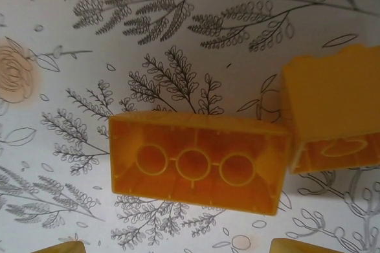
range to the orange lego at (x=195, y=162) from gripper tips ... 0.034 metres
